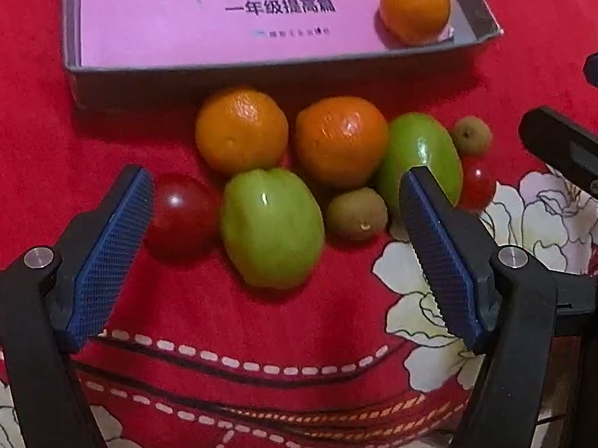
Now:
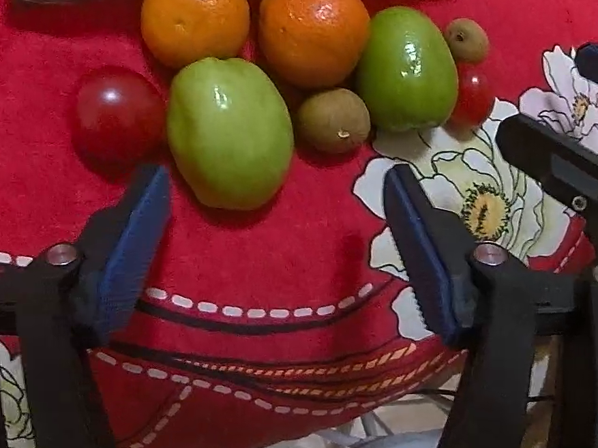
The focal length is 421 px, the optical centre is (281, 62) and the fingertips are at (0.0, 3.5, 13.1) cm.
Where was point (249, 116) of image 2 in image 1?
[288, 214]
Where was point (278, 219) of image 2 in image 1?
[311, 295]
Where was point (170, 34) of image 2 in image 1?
[223, 149]
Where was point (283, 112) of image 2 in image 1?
[316, 211]
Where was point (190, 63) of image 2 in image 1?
[240, 173]
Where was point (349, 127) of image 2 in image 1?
[370, 220]
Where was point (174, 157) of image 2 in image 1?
[226, 248]
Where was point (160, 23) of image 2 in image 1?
[214, 139]
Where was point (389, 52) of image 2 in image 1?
[404, 155]
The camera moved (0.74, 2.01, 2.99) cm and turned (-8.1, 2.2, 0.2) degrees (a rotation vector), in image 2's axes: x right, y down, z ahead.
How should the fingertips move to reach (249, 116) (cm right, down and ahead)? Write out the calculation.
Same point in image 1: (288, 214)
Lens distortion: too large to triangulate
Estimated depth ≈ 12.5 cm
Right of the camera = (x − centre x) × depth ÷ focal length = (249 − 281) × 12.5 ÷ 421 = -1.0 cm
Down from the camera = (y − centre y) × depth ÷ focal length = (116 − 62) × 12.5 ÷ 421 = 1.6 cm
Offset = (right, down, depth) − fingertips = (-1.0, 1.6, 12.5) − (0.0, 3.5, 13.1) = (-1.0, -1.9, -0.6) cm
Between the fingers? no
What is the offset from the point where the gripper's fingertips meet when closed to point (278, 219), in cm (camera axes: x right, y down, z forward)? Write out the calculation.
Same point in image 1: (311, 295)
Lens distortion: too large to triangulate
Estimated depth ≈ 14.1 cm
Right of the camera ≈ -0.1 cm
Down from the camera ≈ 5.5 cm
Offset = (right, down, depth) − fingertips = (-0.1, 5.5, 14.1) − (0.0, 3.5, 13.1) = (-0.1, 2.0, 1.0) cm
Between the fingers? no
